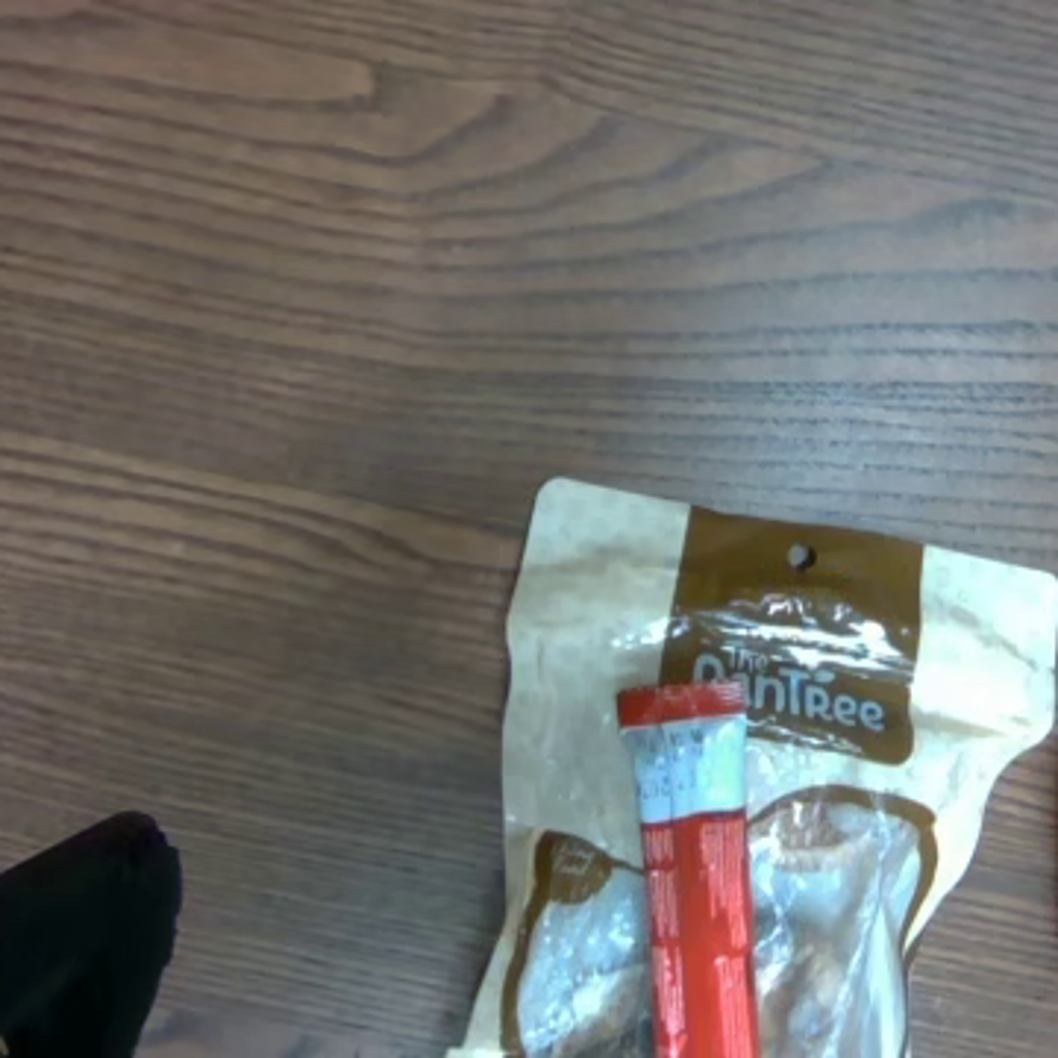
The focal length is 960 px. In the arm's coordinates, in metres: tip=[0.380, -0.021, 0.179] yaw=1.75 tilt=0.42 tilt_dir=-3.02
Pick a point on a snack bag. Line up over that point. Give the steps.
Snack bag: pixel (883, 636)
Where the gripper would land: (649, 635)
Gap right in the image ~ 0.065 m
Gap up in the image ~ -0.001 m
Image right, in the arm's axes = (cos(yaw), sin(yaw)) = (cos(1.75), sin(1.75)) = (-0.178, 0.984)
Image up, in the arm's axes = (-sin(yaw), cos(yaw)) = (-0.984, -0.178)
Move = gap right * image right + gap up * image up = 0.065 * (-0.178, 0.984) + (-0.001) * (-0.984, -0.178) = (-0.011, 0.064) m
New position = tip + move = (0.380, -0.021) + (-0.011, 0.064) = (0.369, 0.043) m
Distance to move = sqrt((-0.011)**2 + 0.064**2) = 0.065 m
Lined up before the move (within 0.02 m)? 0.065 >= 0.02, so no
